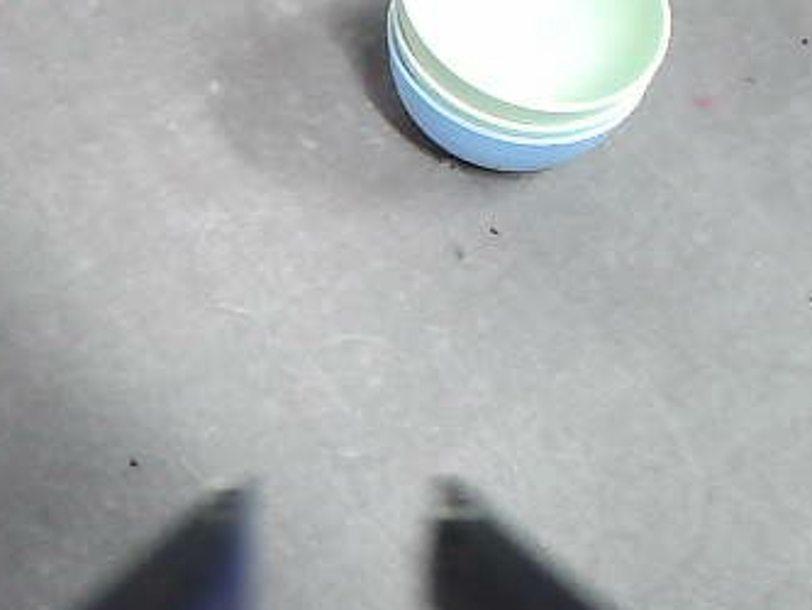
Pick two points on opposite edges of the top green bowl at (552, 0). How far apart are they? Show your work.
Actual span: about 13.7 cm
Edges: (398, 0), (666, 0)
Span in pixels = 666 - 398 = 268 px
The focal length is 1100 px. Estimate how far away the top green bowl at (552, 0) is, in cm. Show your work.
Distance = focal length * actual span / span in pixels = 1100 * 13.7 / 268 = 56.2 cm
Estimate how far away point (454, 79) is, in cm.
53.8
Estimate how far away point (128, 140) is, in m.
0.577
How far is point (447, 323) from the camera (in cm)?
53.7
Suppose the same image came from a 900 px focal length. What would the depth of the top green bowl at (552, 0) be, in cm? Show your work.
Distance = focal length * actual span / span in pixels = 900 * 13.7 / 268 = 46.0 cm
